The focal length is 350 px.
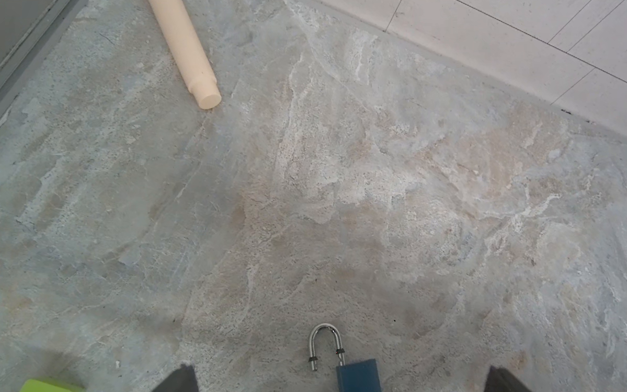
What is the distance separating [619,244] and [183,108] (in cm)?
62.4

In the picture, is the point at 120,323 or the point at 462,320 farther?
the point at 462,320

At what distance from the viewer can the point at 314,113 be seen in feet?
1.413

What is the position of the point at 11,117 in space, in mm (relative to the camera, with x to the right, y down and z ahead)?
(-272, -68, 337)

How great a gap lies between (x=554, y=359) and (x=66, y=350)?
482 millimetres

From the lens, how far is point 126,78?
1.253 ft

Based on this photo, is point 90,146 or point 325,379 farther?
point 90,146

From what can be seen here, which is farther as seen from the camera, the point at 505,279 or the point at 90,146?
the point at 505,279

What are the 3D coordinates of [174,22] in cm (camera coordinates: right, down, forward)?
(-15.1, -17.8, 39.2)

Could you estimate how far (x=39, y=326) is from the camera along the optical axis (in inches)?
11.24

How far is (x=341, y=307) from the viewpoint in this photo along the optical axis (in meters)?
0.350

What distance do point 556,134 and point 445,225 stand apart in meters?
0.302

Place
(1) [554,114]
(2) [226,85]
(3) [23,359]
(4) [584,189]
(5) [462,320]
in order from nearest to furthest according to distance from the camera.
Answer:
(3) [23,359], (5) [462,320], (2) [226,85], (4) [584,189], (1) [554,114]

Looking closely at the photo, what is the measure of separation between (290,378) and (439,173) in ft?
0.946

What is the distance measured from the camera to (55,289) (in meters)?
0.297

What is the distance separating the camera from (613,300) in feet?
1.468

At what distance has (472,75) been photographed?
54.5cm

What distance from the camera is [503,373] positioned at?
0.088 m

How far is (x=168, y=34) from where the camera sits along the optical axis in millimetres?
391

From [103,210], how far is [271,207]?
149 millimetres

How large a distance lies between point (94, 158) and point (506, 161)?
0.509 metres

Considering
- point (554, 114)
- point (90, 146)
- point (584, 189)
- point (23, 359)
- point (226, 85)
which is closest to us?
point (23, 359)

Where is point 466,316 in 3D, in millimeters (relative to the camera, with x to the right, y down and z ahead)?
(170, 126, 381)
